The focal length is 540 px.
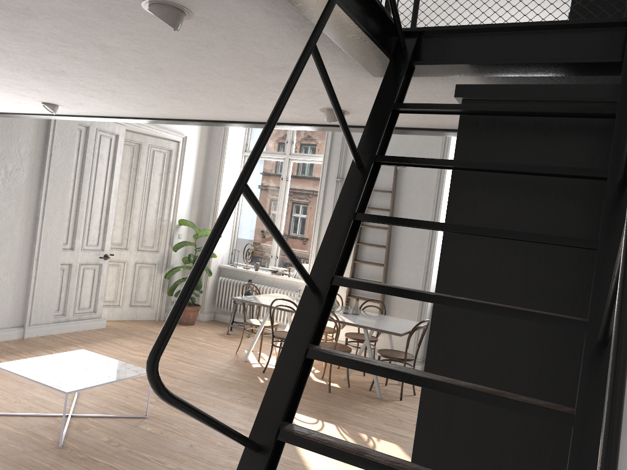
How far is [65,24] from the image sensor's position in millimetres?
2253

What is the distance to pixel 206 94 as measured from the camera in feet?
10.6

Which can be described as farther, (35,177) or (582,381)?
(35,177)

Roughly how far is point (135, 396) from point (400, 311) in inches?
149

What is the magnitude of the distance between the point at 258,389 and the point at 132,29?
4.28m

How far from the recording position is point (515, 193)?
1.95 metres

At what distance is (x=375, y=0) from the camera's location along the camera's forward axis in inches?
75.1

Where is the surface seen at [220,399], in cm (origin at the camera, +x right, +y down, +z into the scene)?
(-90, 154, 525)

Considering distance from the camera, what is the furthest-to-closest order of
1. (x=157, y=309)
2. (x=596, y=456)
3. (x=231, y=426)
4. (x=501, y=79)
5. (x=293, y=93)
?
(x=157, y=309)
(x=231, y=426)
(x=293, y=93)
(x=501, y=79)
(x=596, y=456)

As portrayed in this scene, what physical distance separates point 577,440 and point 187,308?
7553mm

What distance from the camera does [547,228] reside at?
1.90 meters

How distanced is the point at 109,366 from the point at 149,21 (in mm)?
3255

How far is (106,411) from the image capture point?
456cm

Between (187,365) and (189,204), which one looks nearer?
(187,365)

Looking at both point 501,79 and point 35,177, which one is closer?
point 501,79

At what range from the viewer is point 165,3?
1.87m

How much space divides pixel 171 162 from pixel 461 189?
700 centimetres

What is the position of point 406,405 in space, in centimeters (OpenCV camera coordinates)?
(101, 179, 586)

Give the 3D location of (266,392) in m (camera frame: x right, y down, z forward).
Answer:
(-0.14, 0.45, 1.59)

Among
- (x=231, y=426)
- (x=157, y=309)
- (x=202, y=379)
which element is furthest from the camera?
(x=157, y=309)

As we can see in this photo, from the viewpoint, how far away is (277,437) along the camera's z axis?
152 cm

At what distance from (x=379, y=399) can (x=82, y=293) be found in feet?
13.6

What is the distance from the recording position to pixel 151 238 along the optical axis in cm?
833
